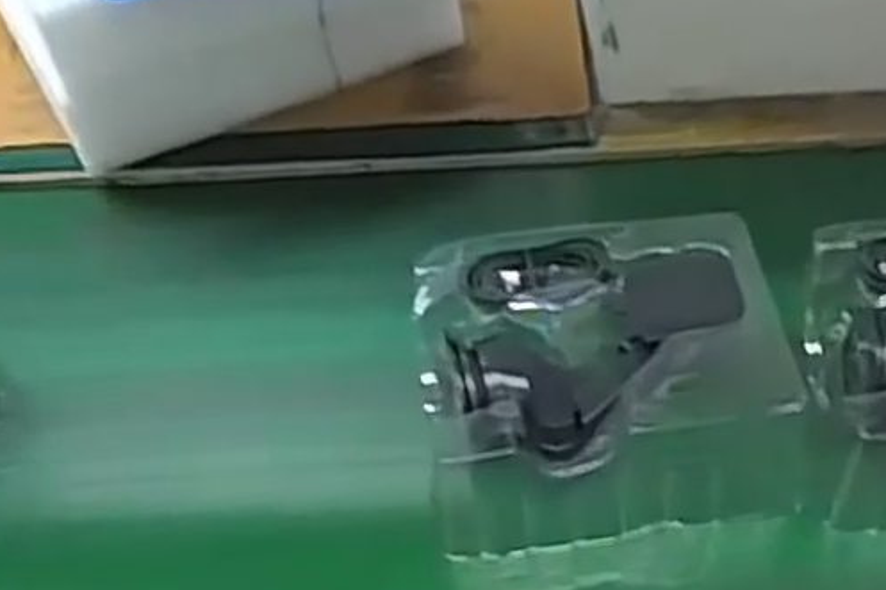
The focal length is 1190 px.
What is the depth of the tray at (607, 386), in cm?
65.2
